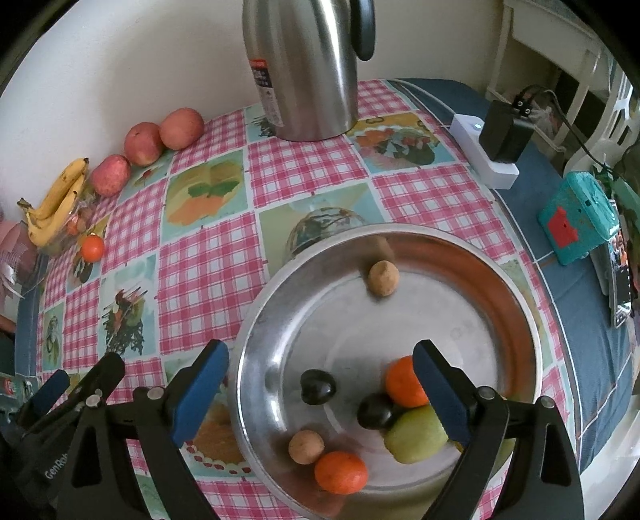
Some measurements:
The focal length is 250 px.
Question: Relative to the spot at column 212, row 352, how far back does the metal plate @ column 516, row 288 sit? Answer in a sentence.
Answer: Seen from the camera, the metal plate @ column 516, row 288 lies further off than the spot at column 212, row 352 by about 2.0 inches.

Question: Relative to the spot at column 402, row 366, how far back does the spot at column 415, row 226 sit? Answer in a sentence.
Answer: Seen from the camera, the spot at column 415, row 226 lies further off than the spot at column 402, row 366 by about 1.2 inches.

Question: Relative to the spot at column 236, row 287, how far back does the spot at column 367, row 99 sit? Answer in a sentence.
Answer: Seen from the camera, the spot at column 367, row 99 lies further off than the spot at column 236, row 287 by about 3.9 inches.

Question: Determine whether the spot at column 376, row 352 is located at a distance greater than 3 inches from the camera. Reply YES or NO.
Answer: YES.

Question: Quick one: depth of the spot at column 440, row 453? Answer in a sentence.
Answer: In camera coordinates, the spot at column 440, row 453 has a depth of 5.4 inches.

Question: I'd like to know the distance between the spot at column 376, row 352 and the spot at column 212, row 352. Answer in a sentence.
Answer: Taking depth into account, the spot at column 376, row 352 and the spot at column 212, row 352 are 4.9 inches apart.

